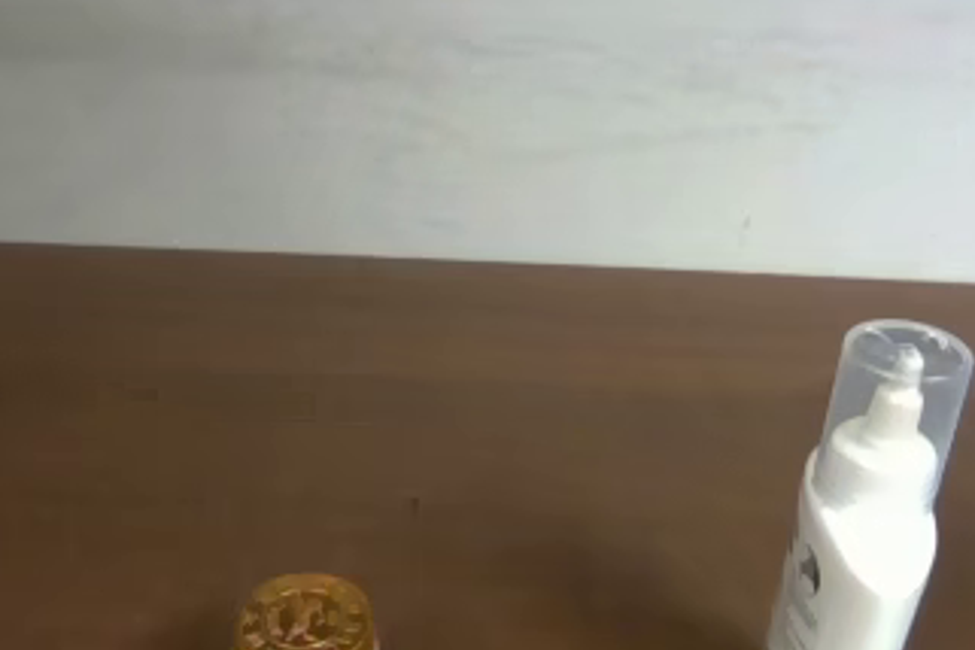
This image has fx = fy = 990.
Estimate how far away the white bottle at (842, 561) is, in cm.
23.3
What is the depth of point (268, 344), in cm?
53.3
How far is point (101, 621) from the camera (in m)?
0.35
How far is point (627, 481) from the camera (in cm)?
42.9
